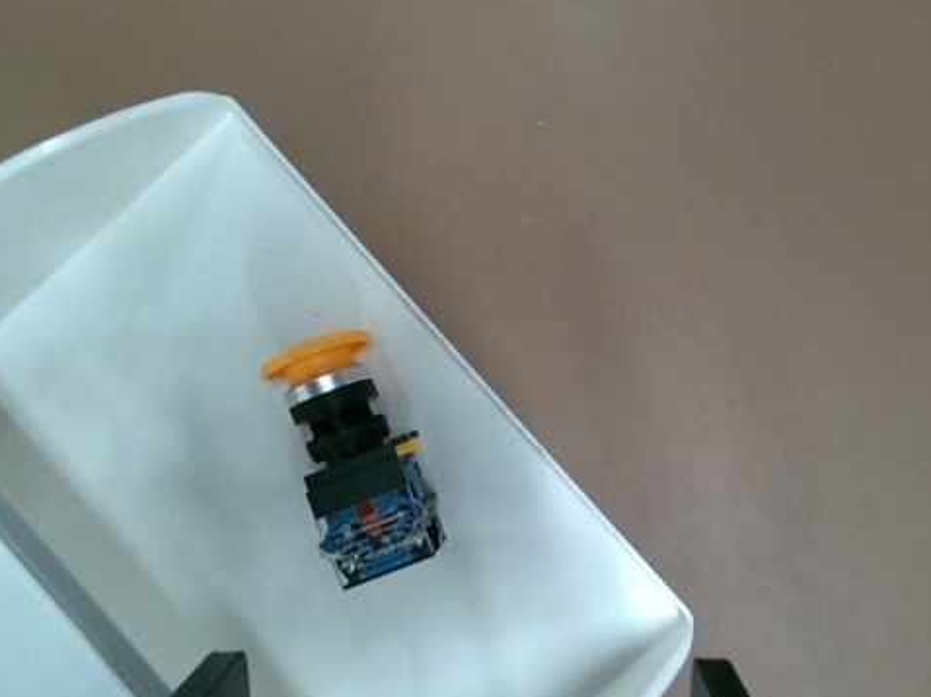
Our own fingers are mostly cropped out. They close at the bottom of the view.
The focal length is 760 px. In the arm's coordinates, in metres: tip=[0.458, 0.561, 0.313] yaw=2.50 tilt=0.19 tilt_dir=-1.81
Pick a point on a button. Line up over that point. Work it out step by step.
Button: pixel (353, 468)
Where the gripper would land: (515, 588)
Error right in the image ≈ -0.051 m
Error up in the image ≈ 0.043 m
Image right, in the arm's axes = (cos(yaw), sin(yaw)) = (cos(2.50), sin(2.50)) = (-0.801, 0.598)
Image up, in the arm's axes = (-sin(yaw), cos(yaw)) = (-0.598, -0.801)
Move = error right · image right + error up · image up = -0.051 · (-0.801, 0.598) + 0.043 · (-0.598, -0.801) = (0.015, -0.065) m
Goal = tip + move = (0.458, 0.561) + (0.015, -0.065) = (0.473, 0.496) m
Length of the move = √(0.015² + (-0.065)²) = 0.067 m
Lined up to begin with (within 0.02 m)? 0.067 ≥ 0.02, so no
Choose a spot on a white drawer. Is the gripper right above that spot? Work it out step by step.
White drawer: pixel (542, 516)
Where the gripper would land: (515, 588)
Error right in the image ≈ 0.010 m
Error up in the image ≈ 0.025 m
Image right, in the arm's axes = (cos(yaw), sin(yaw)) = (cos(2.50), sin(2.50)) = (-0.801, 0.598)
Image up, in the arm's axes = (-sin(yaw), cos(yaw)) = (-0.598, -0.801)
Move = error right · image right + error up · image up = 0.010 · (-0.801, 0.598) + 0.025 · (-0.598, -0.801) = (-0.023, -0.014) m
Goal = tip + move = (0.458, 0.561) + (-0.023, -0.014) = (0.435, 0.547) m
Length of the move = √((-0.023)² + (-0.014)²) = 0.027 m
Lined up (within 0.02 m)? 0.027 ≥ 0.02, so no
